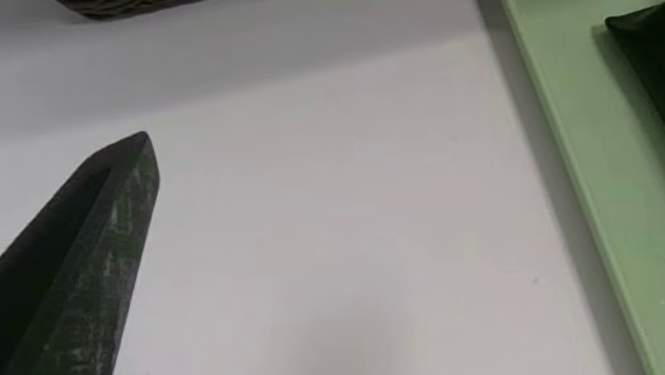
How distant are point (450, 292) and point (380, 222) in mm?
35

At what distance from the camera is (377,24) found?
0.33 meters

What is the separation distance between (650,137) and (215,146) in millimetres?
157

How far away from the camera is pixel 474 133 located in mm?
298

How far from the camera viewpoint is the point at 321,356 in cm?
26.3

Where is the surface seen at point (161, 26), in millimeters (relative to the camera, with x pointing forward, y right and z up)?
(337, -68, 65)

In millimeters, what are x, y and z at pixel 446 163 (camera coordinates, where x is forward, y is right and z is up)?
(292, 41, 8)

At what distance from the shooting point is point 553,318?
26.0 centimetres

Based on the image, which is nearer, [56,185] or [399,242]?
[399,242]

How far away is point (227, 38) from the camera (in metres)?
0.33

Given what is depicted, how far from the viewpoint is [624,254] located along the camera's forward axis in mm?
265

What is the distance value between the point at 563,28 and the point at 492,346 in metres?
0.13

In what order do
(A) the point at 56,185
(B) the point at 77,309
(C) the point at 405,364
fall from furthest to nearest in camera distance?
1. (A) the point at 56,185
2. (C) the point at 405,364
3. (B) the point at 77,309

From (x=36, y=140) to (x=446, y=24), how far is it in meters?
0.16

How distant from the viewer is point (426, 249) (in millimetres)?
277

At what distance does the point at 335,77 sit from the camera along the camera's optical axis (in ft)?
1.04

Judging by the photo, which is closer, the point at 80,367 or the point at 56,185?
the point at 80,367

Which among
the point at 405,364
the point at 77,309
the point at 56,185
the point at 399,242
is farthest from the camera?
the point at 56,185

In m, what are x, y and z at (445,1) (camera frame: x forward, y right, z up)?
(0.329, 0.046, 0.075)

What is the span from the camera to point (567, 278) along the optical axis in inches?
10.47

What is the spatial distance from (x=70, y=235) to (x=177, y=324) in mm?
180

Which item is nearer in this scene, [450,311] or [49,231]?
[49,231]

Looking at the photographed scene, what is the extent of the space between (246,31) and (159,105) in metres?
0.05
